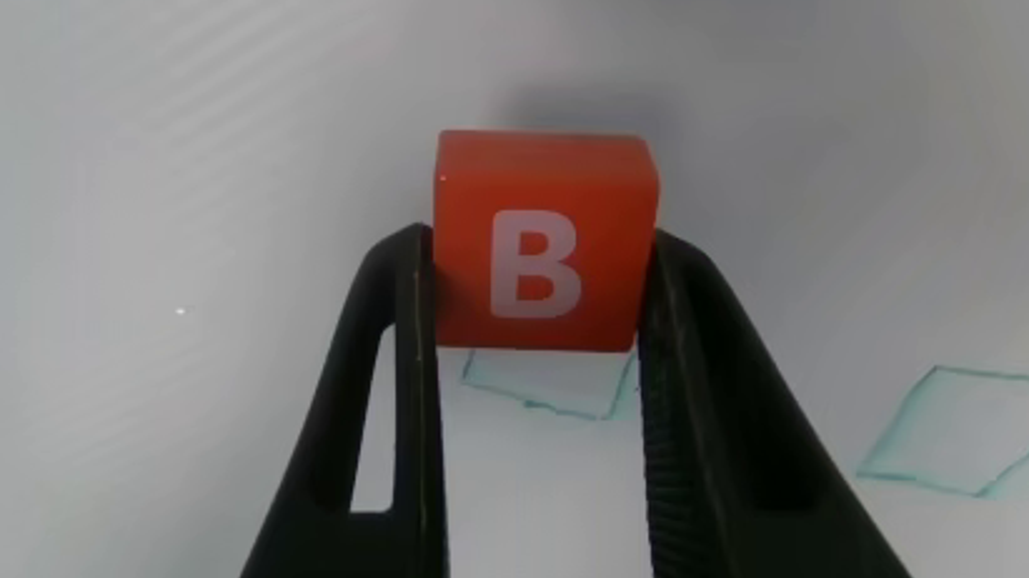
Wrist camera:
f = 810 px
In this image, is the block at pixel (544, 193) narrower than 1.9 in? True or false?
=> true
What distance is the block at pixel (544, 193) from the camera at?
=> The block at pixel (544, 193) sits about 0.112 m away.
